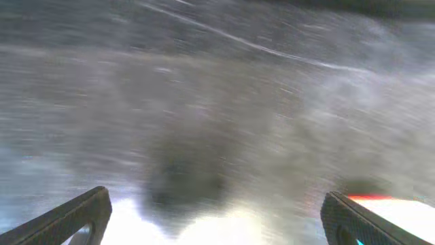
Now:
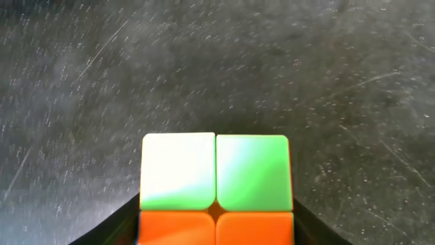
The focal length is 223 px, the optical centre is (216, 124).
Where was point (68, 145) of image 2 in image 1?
[287, 172]
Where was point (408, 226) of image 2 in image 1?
out of view
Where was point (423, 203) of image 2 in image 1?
out of view
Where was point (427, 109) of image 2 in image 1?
out of view
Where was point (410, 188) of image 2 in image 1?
out of view
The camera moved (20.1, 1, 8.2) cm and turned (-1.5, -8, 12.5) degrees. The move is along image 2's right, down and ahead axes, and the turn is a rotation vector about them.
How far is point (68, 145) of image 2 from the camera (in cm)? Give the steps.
Same point in image 1: (287, 172)
Lens distortion: small
Without the rotation = (287, 172) rotated by (1.5, 8, -12.5) degrees = (331, 148)
Shift in x = 331 − 68 = 263 px
Pixels from centre = 331 − 216 = 115 px
Depth = (focal length × move right − pixels from centre × move ahead) ÷ shift = (223 × 20.1 − 115 × 8.2) ÷ 263 = (4482.3 − 943) ÷ 263 = 3539.3 ÷ 263 = 13.5 cm
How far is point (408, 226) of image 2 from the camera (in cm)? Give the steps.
Same point in image 1: out of view, so can't triangulate
Depth by eye ≈ 12.3 cm
